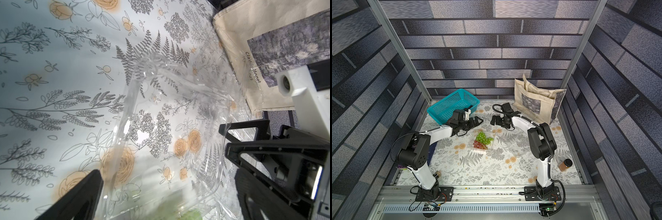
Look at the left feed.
Relative to the gripper's current aim, how far over and up or down is the beige tote bag at (276, 17)? Give it in mm. A rough figure will do. Return JSON. Count right and up as positive. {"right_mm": 246, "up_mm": 97}
Checking: how far is the beige tote bag at (276, 17) from my camera right now? Give it in mm. A rough figure will do. Return JSON. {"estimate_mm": 307}
